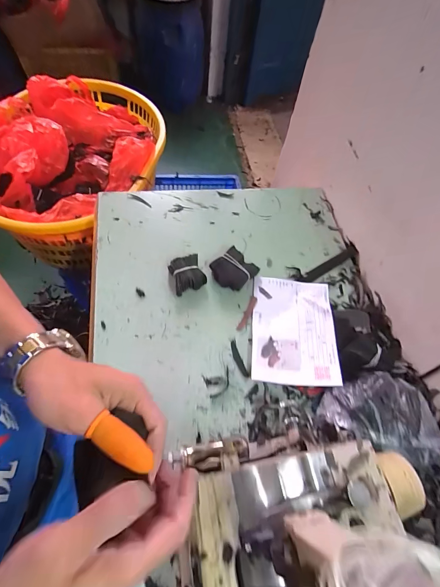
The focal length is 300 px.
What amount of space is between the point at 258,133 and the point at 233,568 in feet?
6.629

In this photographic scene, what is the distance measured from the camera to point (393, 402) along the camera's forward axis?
1.450ft

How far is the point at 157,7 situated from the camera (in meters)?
1.381

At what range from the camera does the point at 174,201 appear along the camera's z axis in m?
0.663

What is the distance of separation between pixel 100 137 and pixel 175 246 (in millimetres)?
525

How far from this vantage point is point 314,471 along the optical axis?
1.087 ft

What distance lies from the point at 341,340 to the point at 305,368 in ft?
0.276

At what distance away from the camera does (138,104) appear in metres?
0.926

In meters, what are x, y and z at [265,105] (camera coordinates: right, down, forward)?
(0.293, -1.210, 1.924)

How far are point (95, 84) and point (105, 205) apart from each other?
1.851ft

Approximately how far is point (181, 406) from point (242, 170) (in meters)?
1.567

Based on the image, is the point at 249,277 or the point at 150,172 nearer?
the point at 249,277

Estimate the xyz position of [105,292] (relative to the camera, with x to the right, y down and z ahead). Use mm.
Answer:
(-213, -1, 556)

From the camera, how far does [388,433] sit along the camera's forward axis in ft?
1.392

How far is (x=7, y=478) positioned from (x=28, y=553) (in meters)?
0.086

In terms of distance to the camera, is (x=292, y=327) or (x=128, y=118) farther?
(x=128, y=118)

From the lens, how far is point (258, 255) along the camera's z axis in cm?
63.5

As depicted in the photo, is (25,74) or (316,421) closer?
(316,421)

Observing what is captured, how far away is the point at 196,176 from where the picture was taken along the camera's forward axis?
1.172 m

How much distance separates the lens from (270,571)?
0.283m

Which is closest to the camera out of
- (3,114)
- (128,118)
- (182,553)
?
(182,553)

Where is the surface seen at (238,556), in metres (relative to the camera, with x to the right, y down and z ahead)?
(0.017, 0.254, 0.289)

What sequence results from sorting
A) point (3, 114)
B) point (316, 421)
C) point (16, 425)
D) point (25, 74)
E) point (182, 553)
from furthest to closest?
point (25, 74)
point (3, 114)
point (316, 421)
point (182, 553)
point (16, 425)
